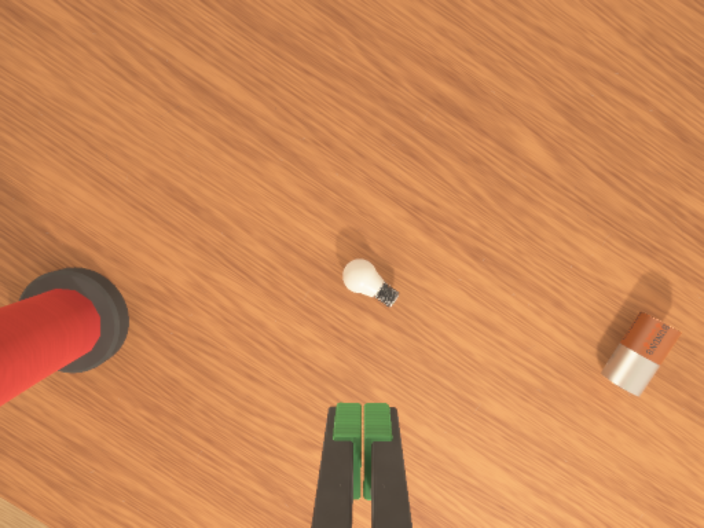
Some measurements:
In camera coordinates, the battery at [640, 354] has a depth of 404 mm.
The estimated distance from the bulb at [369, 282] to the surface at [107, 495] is 321 mm.
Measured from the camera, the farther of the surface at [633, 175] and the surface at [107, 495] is the surface at [107, 495].
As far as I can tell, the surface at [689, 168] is 410 mm from the camera.
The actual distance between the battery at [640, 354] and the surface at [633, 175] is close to 143 mm.
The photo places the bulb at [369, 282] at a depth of 409 mm.
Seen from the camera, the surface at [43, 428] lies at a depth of 468 mm.
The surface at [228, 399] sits 456 mm from the camera.
